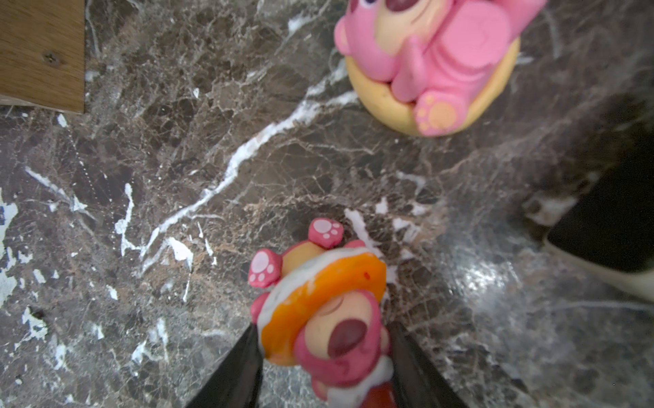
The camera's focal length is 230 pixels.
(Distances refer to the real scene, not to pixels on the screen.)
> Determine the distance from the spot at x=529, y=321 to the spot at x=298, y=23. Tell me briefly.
approx 6.4 inches
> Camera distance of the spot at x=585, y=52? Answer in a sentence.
The spot at x=585, y=52 sits about 3.3 inches away.
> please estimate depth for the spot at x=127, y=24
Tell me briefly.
Maybe 5.7 inches.
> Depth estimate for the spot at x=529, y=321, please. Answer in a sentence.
The depth is 3.7 inches.
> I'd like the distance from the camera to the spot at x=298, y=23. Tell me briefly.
Somewhere near 4.5 inches.
